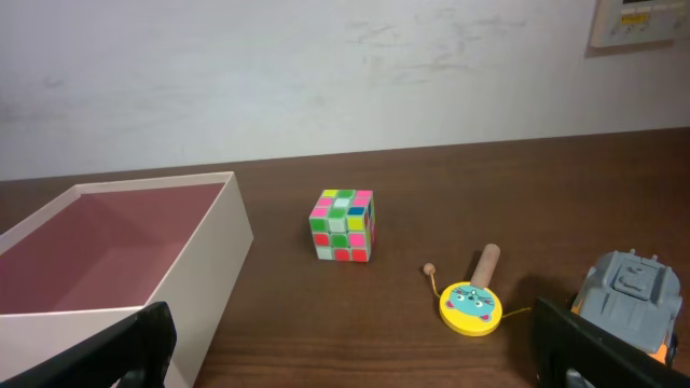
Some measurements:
If the image were spun a whole turn in its own plane, would the beige cylinder @ (482,274) lie to the left or right of the cube @ (341,217)?
Options: left | right

right

Along the image's horizontal, which way should someone push the beige cylinder @ (482,274) to move it toward the cube @ (341,217), right or left?
Options: right | left

left

